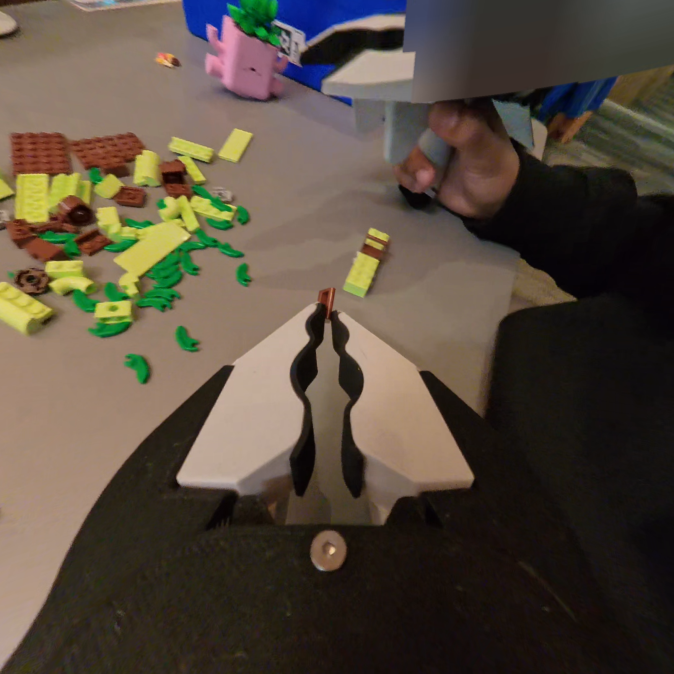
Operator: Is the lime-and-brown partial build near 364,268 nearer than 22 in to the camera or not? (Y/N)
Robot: Y
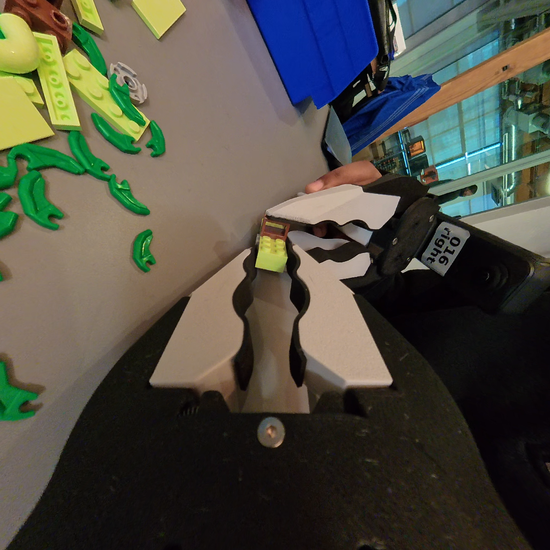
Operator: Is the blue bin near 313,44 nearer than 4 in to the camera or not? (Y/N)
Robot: N
